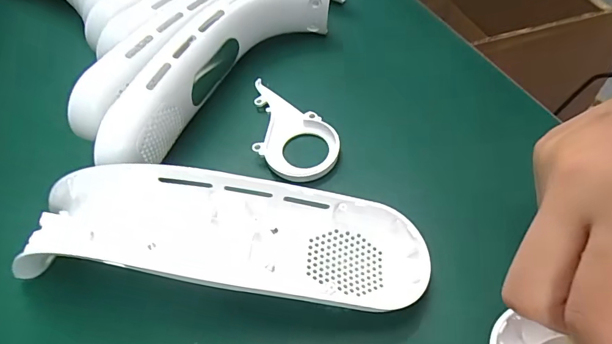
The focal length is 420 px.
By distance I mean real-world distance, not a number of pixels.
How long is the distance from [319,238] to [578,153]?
0.374 ft

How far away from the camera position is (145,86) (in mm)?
232

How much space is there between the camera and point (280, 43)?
12.90 inches

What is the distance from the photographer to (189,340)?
19.2 cm

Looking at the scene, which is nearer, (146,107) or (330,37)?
(146,107)

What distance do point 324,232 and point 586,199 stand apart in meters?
0.112

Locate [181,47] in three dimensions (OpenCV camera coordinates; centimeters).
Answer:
(-7.6, -7.6, 25.6)

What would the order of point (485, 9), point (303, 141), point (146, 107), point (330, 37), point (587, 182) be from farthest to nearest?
point (485, 9) > point (330, 37) > point (303, 141) > point (146, 107) > point (587, 182)

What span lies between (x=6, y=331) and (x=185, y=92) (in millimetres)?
154

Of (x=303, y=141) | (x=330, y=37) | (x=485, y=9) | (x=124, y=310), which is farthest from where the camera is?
(x=485, y=9)

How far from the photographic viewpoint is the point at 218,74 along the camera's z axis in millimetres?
293

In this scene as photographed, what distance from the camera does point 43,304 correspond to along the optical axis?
0.205m

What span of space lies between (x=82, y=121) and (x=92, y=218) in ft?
0.257

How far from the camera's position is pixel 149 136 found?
230mm

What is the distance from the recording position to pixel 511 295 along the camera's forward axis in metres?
0.146

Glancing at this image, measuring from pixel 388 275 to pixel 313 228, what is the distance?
42 millimetres

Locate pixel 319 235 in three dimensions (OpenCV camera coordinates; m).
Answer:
(0.006, 0.031, 0.207)

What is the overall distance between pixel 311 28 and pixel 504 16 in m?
1.053

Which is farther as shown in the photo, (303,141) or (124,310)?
(303,141)

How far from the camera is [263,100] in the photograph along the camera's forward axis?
0.283 meters

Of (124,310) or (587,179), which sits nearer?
(587,179)

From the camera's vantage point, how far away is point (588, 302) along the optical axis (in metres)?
0.128

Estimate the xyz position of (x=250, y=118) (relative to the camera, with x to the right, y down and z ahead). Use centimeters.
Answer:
(-3.7, -3.6, 27.9)
